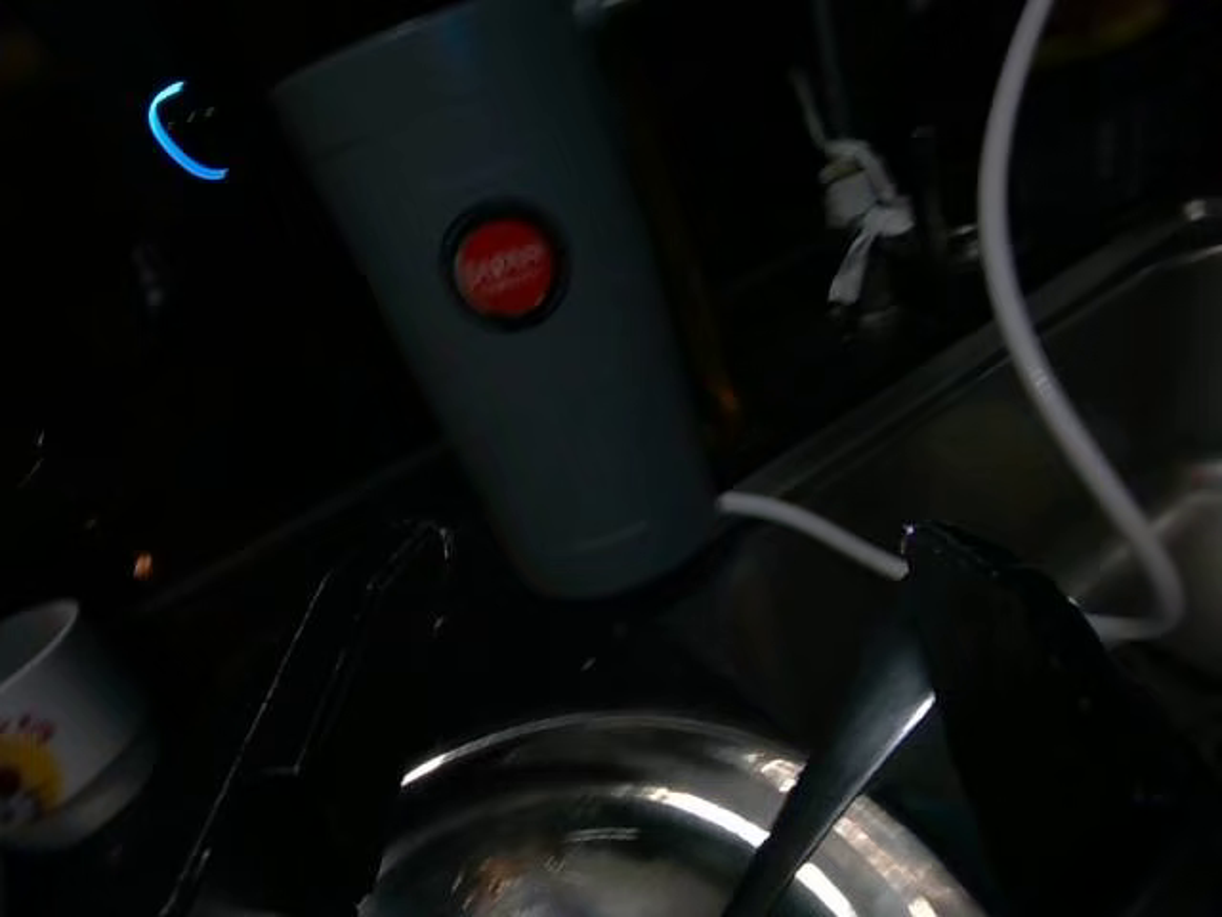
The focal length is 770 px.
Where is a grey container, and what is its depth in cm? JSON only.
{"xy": [461, 115], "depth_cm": 27.1}
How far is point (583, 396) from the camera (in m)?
0.326
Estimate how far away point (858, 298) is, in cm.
51.5
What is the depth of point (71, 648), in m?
0.341
